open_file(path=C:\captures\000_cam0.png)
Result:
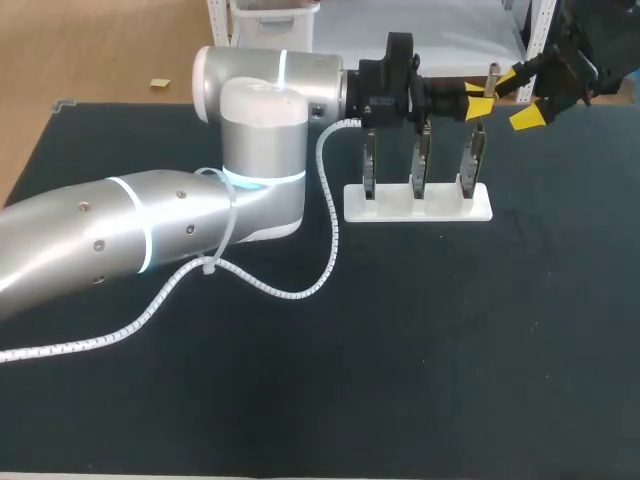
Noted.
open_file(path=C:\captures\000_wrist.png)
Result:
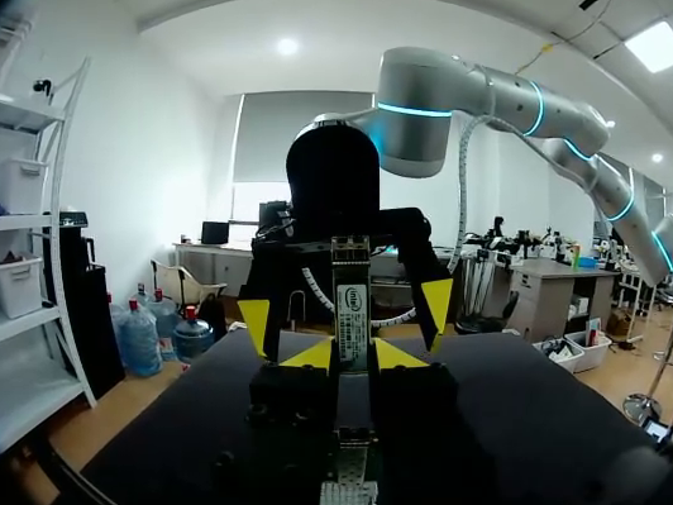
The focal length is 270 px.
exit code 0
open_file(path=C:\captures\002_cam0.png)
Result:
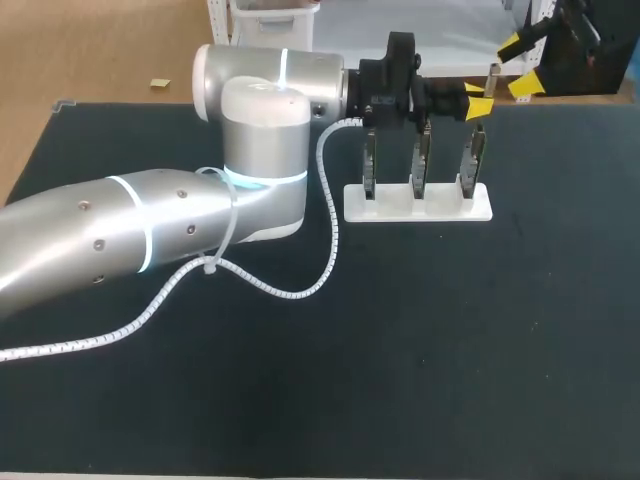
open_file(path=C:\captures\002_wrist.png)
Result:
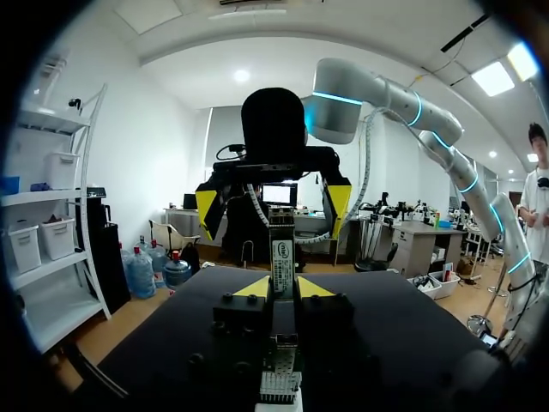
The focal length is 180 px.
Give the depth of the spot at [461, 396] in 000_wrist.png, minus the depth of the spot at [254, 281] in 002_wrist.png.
-16.0 cm

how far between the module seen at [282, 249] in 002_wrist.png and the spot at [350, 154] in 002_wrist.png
313.6 cm

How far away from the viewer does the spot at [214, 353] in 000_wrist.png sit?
44.5 cm

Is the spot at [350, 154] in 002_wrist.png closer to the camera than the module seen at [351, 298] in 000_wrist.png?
nope

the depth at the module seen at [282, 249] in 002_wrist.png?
10.6 cm

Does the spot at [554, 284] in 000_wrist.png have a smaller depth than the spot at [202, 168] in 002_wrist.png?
yep

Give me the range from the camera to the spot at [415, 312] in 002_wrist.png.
29.4 cm

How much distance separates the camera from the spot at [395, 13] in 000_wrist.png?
129.9 cm

